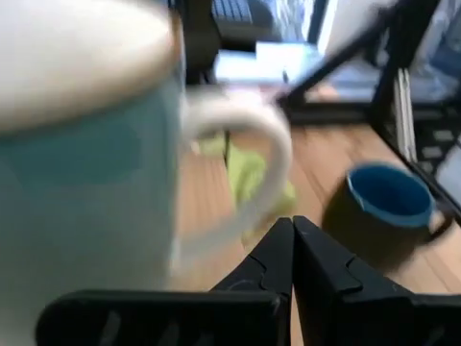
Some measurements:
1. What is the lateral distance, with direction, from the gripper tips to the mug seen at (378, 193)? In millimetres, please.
113 mm to the right
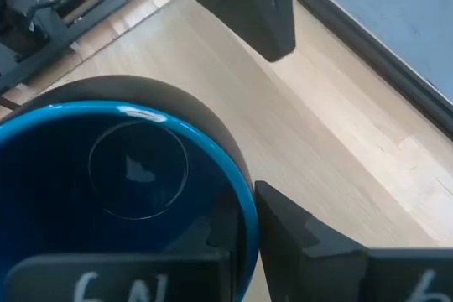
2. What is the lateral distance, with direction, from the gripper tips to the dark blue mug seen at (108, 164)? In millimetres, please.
73 mm to the left
